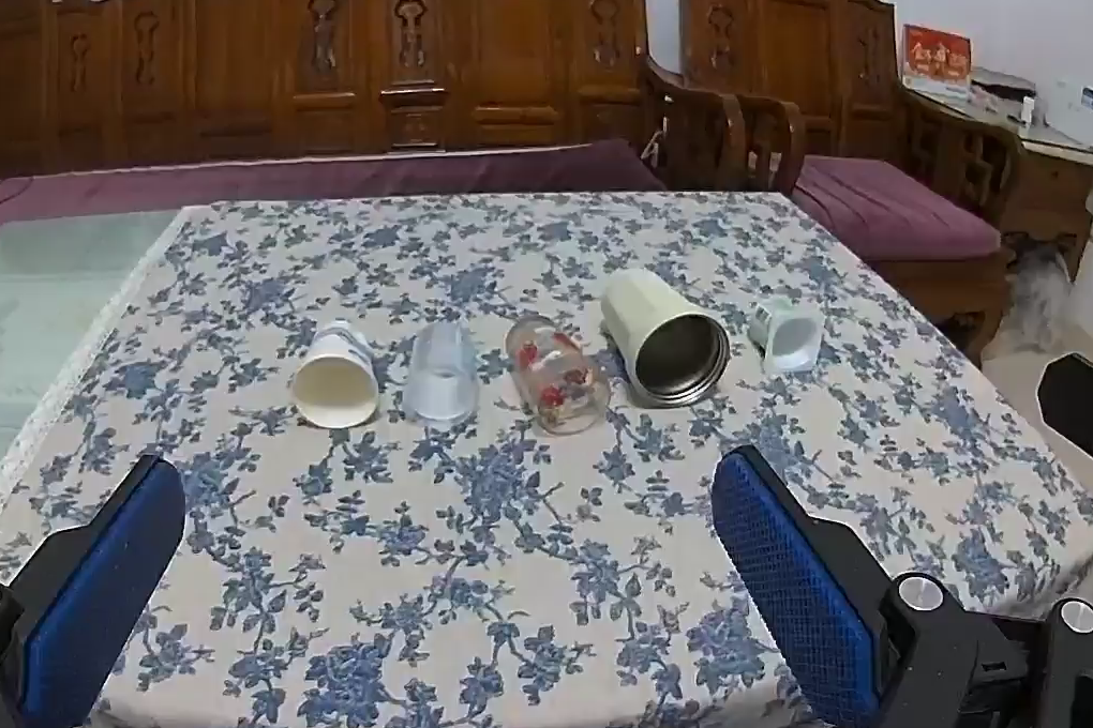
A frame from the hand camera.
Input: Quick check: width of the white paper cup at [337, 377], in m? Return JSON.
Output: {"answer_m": 0.07}
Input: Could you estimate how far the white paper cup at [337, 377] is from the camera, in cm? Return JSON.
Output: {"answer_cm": 52}
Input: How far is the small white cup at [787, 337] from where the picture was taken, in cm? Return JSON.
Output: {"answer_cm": 58}
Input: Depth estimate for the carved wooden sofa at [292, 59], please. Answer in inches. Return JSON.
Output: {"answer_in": 62}
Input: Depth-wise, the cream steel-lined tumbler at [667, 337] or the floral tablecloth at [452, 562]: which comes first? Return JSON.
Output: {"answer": "floral tablecloth"}
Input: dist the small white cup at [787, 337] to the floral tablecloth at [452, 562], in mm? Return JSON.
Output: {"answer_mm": 387}
